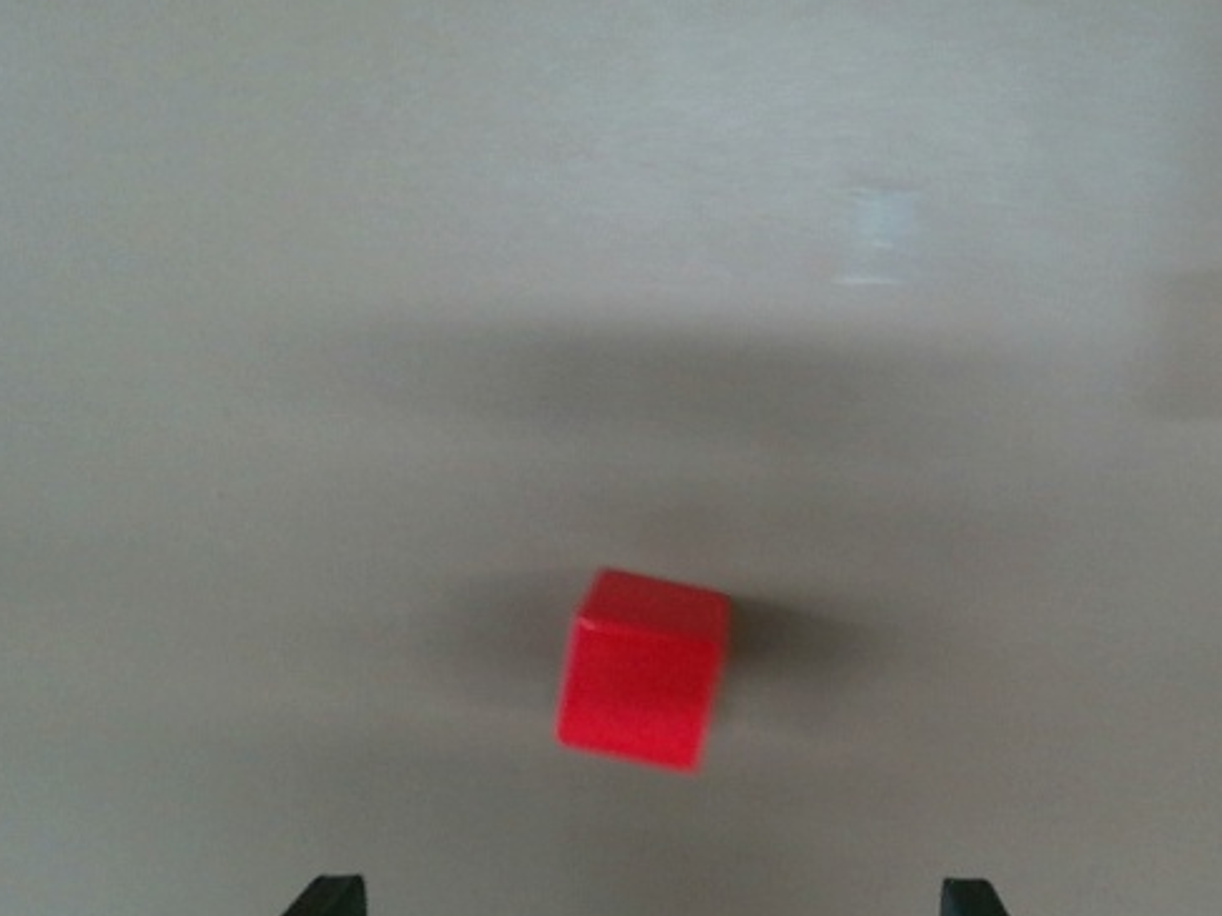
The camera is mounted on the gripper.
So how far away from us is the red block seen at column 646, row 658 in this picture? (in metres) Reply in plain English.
The red block seen at column 646, row 658 lies at roughly 0.315 metres from the camera.
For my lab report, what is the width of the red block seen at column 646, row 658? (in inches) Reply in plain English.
For the red block seen at column 646, row 658, the width is 2.0 inches.
